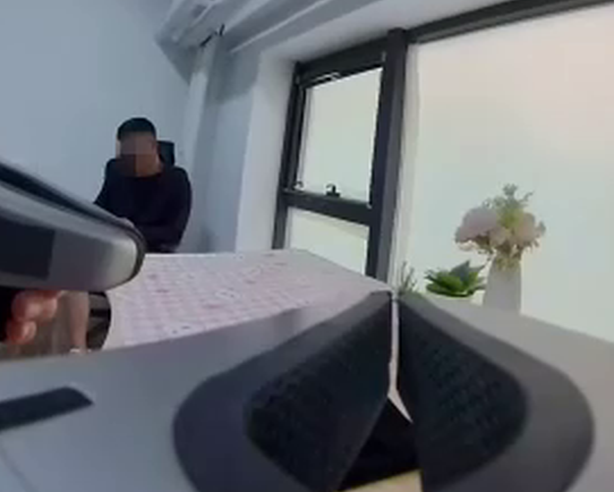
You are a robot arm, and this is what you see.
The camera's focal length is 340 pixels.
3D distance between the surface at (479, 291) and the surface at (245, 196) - 1.70 m.
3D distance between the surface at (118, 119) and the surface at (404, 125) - 2.23 m.
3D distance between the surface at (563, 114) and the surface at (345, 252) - 1.26 m.
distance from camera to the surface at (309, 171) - 2.15 m.
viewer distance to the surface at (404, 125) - 1.45 m.
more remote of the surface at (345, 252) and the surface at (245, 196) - The surface at (245, 196).
